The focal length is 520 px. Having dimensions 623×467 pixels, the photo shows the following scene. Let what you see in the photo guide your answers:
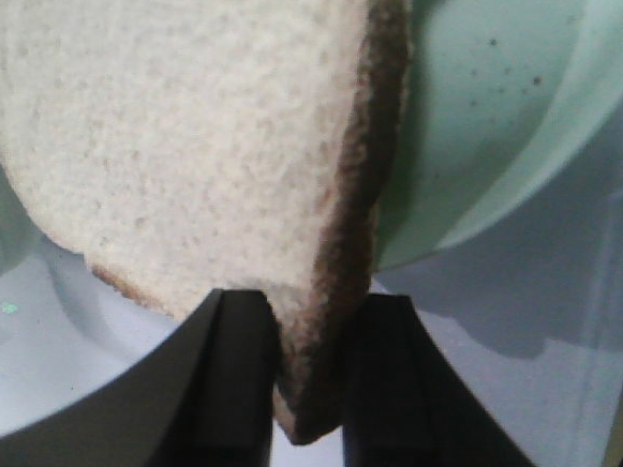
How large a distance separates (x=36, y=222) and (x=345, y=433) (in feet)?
0.412

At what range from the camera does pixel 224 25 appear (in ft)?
0.313

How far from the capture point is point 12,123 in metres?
0.153

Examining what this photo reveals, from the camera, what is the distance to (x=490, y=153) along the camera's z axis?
10.9 cm

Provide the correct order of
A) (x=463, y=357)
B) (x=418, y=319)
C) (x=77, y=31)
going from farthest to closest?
(x=463, y=357)
(x=77, y=31)
(x=418, y=319)

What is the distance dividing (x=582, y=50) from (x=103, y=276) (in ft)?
0.441

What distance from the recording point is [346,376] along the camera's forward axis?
3.69 inches

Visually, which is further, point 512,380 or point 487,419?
point 512,380

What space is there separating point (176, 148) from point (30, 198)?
0.252ft

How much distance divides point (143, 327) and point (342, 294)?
0.180m

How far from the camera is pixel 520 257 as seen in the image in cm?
11.8

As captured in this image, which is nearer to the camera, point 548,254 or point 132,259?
point 548,254

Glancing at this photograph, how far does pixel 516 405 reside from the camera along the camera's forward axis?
0.140 m

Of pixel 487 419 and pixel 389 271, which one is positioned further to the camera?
pixel 389 271

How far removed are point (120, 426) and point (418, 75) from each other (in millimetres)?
87

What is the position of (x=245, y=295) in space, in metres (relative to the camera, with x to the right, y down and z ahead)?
(-0.014, 0.013, 0.109)

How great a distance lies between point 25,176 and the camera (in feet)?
0.527

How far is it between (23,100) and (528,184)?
5.21 inches

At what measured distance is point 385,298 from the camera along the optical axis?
10.7 centimetres

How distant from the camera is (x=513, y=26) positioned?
9.8 cm

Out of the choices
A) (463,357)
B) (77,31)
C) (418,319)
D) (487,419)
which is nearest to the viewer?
(487,419)

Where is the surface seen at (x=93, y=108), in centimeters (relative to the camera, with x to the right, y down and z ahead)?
(-5.4, -3.1, 12.9)

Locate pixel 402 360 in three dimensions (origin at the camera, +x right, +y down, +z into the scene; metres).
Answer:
(0.016, 0.022, 0.091)
